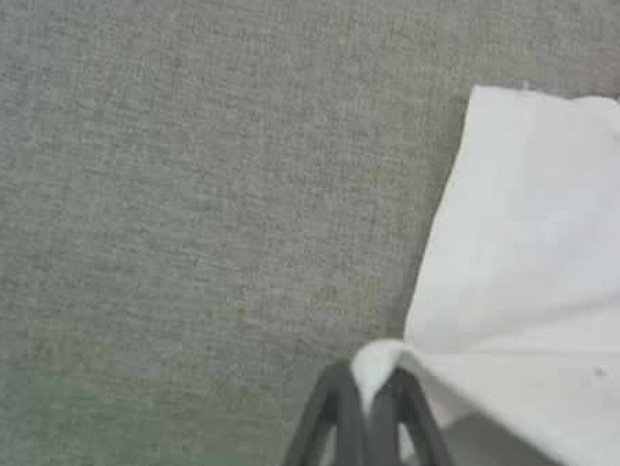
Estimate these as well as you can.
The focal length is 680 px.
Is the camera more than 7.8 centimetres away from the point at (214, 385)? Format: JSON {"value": true}
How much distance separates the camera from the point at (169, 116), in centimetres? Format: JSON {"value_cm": 15.6}
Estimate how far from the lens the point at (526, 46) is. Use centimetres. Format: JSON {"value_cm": 17.7}
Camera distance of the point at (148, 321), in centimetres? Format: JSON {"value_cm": 14.1}
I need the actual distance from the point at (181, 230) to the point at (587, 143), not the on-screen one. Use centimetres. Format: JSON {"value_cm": 9.5}
